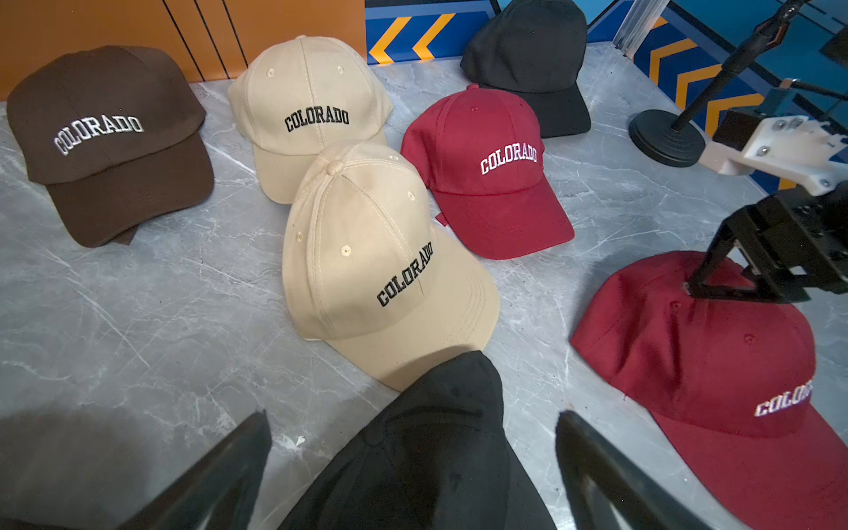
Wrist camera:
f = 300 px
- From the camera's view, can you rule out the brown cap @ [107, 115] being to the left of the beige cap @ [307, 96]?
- No.
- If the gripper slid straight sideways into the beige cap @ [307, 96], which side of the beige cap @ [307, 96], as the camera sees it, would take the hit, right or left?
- Right.
